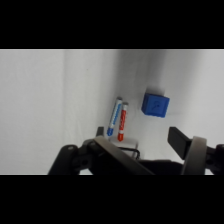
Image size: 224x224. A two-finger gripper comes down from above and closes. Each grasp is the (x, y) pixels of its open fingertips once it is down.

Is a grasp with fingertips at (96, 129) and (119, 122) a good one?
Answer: No

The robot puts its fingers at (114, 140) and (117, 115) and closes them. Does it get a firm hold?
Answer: No

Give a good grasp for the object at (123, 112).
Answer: [[106, 118], [129, 121]]

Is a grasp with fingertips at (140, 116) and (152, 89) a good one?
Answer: Yes

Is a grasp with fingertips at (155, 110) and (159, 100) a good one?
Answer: No

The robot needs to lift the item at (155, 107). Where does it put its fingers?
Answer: [[153, 117], [157, 92]]

